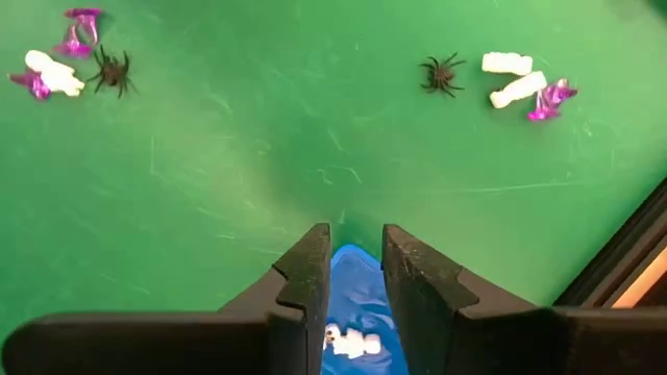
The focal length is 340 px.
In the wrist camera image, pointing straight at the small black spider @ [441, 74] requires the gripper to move up.
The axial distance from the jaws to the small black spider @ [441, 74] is 15.7 cm.
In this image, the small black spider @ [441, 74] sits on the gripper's right.
